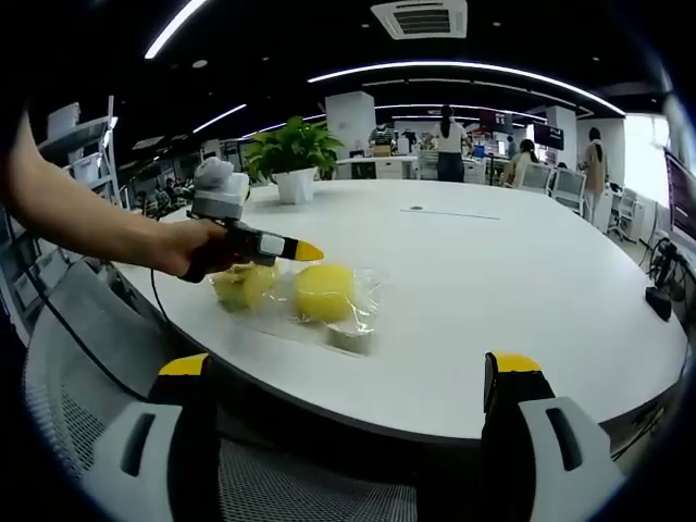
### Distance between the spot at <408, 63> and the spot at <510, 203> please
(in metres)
3.82 metres

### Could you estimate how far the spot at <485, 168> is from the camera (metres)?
2.71 metres

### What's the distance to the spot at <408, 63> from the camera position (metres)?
2.81 metres

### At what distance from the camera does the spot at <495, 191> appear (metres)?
0.84 metres

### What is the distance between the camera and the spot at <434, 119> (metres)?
5.14 metres

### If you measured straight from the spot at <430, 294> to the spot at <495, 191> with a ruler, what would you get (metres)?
0.84 metres

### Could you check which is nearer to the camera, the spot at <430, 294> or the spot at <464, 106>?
the spot at <430, 294>

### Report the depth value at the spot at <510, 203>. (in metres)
0.67 metres

